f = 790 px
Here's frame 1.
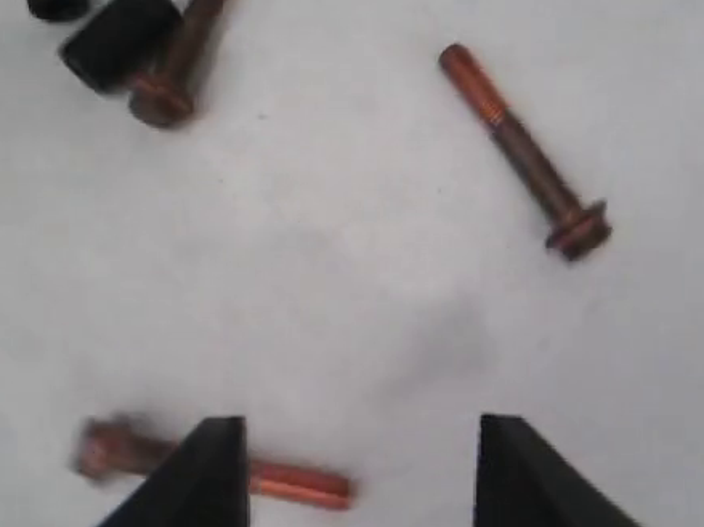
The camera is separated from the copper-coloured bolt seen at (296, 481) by 21.3 centimeters.
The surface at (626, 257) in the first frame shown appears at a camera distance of 25.4 centimeters.
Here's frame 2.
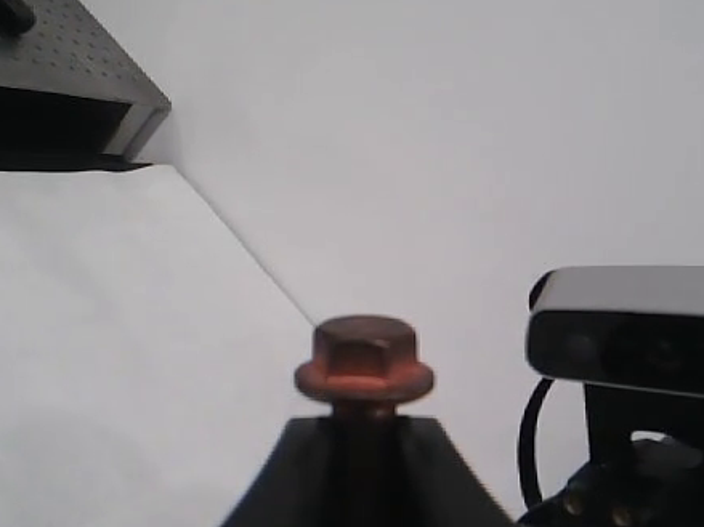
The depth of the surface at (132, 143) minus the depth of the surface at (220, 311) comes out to 11.7 centimeters.
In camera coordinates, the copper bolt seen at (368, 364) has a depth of 10.8 centimeters.
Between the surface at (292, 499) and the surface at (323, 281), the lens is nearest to the surface at (292, 499).
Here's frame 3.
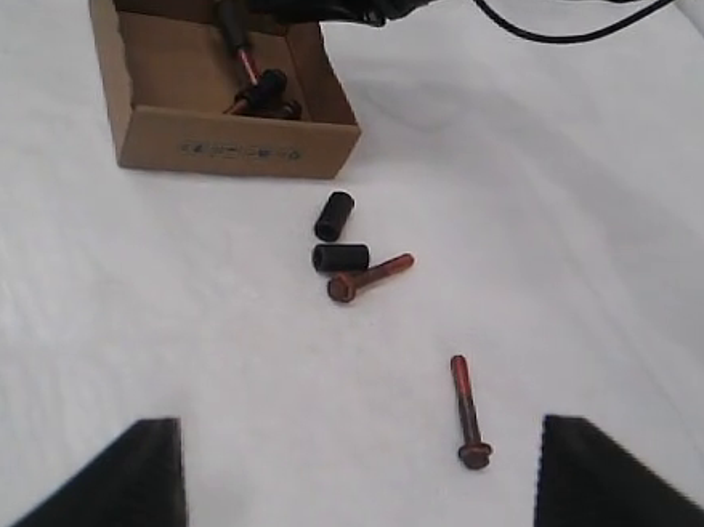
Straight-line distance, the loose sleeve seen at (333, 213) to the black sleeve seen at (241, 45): 14.6 centimeters.
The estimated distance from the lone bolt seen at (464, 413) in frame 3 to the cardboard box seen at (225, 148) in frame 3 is 22.2 centimeters.
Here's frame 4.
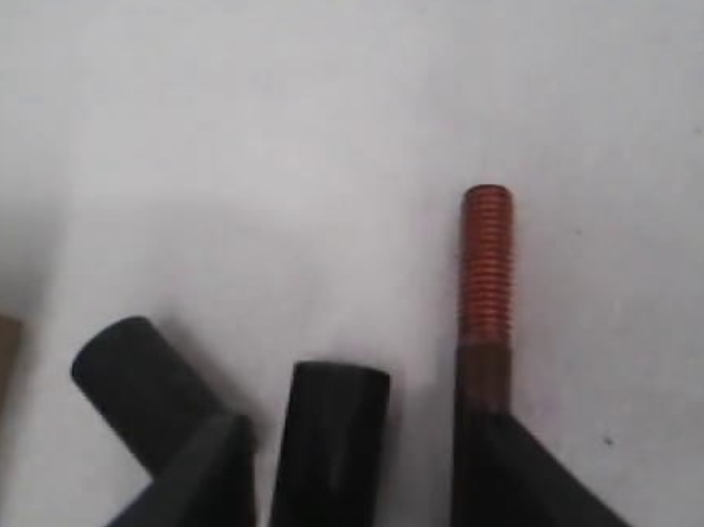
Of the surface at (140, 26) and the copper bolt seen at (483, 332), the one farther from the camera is the surface at (140, 26).
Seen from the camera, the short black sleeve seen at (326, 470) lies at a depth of 13.8 centimeters.
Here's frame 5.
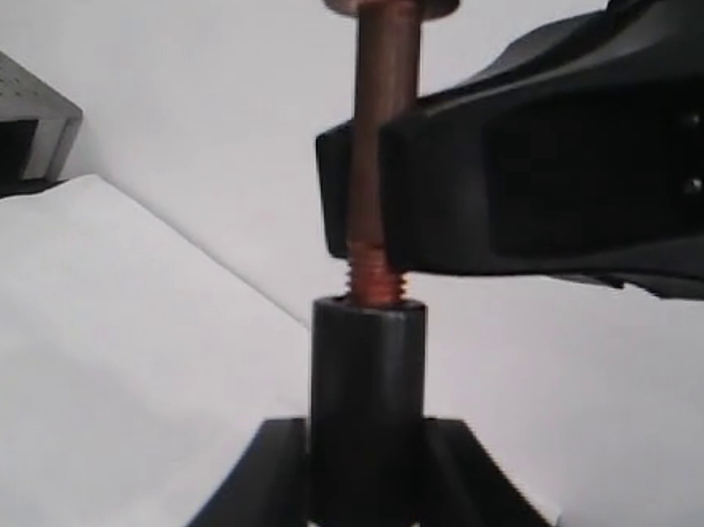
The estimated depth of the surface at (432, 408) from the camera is 77.3 centimeters.
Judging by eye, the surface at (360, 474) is 11.4 centimeters from the camera.
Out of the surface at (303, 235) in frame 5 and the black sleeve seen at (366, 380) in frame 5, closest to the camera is the black sleeve seen at (366, 380) in frame 5.
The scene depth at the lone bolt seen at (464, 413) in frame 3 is 48.1 centimeters.
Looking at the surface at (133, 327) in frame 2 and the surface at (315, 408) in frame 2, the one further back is the surface at (315, 408) in frame 2.
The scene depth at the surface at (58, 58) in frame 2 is 78.2 centimeters.
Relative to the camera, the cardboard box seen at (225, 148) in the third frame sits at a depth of 49.9 centimeters.
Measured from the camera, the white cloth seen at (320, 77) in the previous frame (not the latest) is 17.3 centimeters away.
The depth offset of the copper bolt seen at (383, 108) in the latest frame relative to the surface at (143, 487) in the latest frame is -41.5 centimeters.
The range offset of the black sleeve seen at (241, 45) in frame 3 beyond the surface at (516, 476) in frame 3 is 8.6 centimeters.
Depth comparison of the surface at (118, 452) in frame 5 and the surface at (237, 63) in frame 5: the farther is the surface at (237, 63) in frame 5.
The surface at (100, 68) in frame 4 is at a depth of 18.4 centimeters.
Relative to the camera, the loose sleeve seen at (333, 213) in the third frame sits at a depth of 52.2 centimeters.
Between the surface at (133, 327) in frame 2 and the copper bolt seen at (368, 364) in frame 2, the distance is 57.9 centimeters.
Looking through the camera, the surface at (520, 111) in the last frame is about 11.4 centimeters away.
